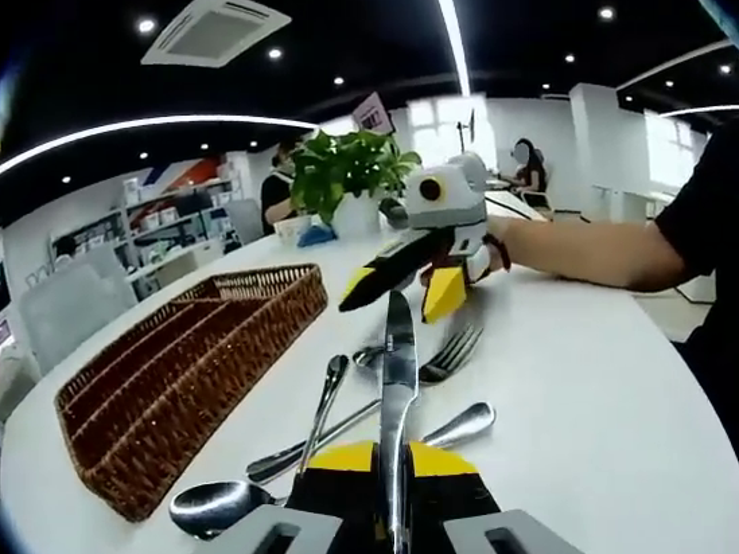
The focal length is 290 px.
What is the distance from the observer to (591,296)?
252 mm

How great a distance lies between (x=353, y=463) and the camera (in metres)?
0.077

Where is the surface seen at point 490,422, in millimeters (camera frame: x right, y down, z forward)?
(69, 84, 138)

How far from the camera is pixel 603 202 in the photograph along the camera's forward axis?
2.468m

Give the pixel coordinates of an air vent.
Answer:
(212, 27)

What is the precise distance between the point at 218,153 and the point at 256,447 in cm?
597.9

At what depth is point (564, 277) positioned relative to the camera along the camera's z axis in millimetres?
312

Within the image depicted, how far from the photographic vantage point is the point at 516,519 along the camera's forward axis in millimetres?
42

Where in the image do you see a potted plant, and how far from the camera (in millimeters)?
(341, 171), 688 millimeters

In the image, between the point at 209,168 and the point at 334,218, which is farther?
the point at 209,168

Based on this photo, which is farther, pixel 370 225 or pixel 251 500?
pixel 370 225

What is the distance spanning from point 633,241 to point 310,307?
415 millimetres

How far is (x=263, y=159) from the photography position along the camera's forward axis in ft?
17.833

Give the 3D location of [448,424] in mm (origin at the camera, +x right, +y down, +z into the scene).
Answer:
(45, 85, 144)

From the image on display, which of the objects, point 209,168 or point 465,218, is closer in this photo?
point 465,218

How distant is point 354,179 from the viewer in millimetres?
712

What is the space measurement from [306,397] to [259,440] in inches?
2.05

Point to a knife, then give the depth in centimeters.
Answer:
[396, 373], 13.5 centimeters

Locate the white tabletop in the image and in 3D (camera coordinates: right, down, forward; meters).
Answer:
[594,400], at (0.145, 0.077, 0.128)

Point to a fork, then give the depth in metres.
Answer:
(448,355), 0.211 metres

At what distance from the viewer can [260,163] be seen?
543.0cm

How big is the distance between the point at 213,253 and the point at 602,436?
11.140 feet
